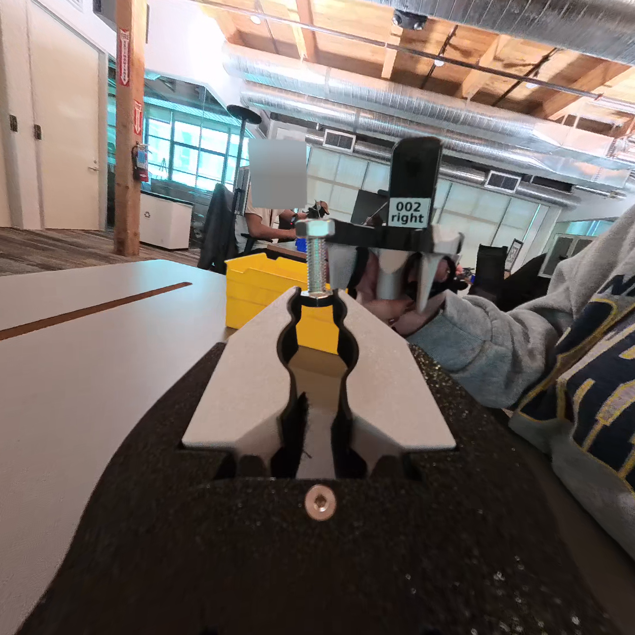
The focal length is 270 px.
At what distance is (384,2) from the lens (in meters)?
2.06

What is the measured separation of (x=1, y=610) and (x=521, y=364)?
0.43 meters

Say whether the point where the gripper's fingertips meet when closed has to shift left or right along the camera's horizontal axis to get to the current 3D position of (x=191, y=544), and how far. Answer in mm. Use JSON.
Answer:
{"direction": "left", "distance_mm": 21}

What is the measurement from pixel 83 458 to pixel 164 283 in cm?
43.8

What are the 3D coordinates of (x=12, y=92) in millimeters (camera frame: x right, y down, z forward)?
(-3227, -2374, 2814)

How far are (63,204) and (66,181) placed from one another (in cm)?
31.1

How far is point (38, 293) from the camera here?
374mm

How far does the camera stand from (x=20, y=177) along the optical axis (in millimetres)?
3051

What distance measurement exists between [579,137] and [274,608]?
19.436 ft

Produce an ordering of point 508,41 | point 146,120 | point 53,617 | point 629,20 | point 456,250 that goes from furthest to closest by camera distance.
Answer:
point 146,120
point 508,41
point 629,20
point 456,250
point 53,617

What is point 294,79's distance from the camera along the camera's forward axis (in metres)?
3.96

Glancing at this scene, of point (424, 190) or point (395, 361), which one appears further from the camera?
point (424, 190)

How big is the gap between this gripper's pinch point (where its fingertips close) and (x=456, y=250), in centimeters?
10.8

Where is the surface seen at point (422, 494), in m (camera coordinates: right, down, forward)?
(0.020, 0.034, 0.051)

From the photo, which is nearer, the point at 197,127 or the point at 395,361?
the point at 395,361

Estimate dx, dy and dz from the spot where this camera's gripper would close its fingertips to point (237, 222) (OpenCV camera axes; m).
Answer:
(-0.597, -0.695, 1.831)

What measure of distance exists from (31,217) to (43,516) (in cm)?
477.8

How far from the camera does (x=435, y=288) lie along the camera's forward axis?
0.23 meters

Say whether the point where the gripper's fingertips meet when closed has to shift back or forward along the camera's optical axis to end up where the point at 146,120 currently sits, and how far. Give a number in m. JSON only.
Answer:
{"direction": "forward", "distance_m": 4.599}

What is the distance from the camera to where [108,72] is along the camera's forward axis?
380.2 cm

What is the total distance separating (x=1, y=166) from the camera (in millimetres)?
2950

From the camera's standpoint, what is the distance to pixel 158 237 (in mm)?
4076

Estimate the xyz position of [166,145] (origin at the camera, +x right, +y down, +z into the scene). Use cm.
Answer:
(-277.1, -314.7, 487.9)

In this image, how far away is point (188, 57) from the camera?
12.152ft

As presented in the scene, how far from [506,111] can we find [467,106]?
53.8 cm

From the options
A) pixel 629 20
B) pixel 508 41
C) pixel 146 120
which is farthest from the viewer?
pixel 146 120

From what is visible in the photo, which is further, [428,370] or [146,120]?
[146,120]
